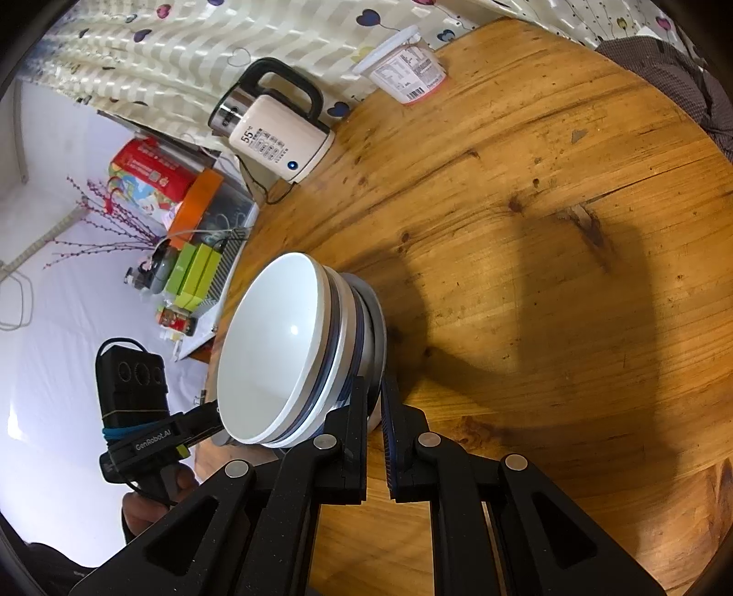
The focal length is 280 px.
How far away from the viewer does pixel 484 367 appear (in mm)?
131

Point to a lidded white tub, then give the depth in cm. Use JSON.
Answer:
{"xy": [402, 73], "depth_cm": 25.9}

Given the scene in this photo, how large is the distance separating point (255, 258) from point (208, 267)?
0.271 meters

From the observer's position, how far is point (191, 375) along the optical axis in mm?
1142

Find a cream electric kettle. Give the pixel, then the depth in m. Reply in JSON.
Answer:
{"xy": [275, 137], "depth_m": 0.428}

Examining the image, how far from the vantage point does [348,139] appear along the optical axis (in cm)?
42.1

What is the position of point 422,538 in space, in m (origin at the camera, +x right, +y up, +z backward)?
(0.030, -0.120, -0.111)

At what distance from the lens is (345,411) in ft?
0.319

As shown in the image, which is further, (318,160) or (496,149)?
(318,160)

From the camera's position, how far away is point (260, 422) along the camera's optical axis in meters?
0.144

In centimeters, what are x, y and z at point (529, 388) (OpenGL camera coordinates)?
(7.5, -3.5, -11.0)

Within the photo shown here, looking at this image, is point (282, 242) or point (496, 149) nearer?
point (496, 149)

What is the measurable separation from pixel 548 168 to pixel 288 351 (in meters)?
0.209

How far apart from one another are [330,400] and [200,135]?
73.9 cm

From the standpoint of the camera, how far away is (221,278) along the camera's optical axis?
67.2 centimetres

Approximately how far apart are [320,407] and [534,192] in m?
0.170

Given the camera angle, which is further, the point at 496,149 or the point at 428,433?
the point at 496,149

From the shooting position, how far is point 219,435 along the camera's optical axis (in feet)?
0.869

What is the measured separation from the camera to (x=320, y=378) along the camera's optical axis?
116 millimetres

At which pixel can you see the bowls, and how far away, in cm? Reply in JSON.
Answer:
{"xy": [270, 349], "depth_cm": 18.1}
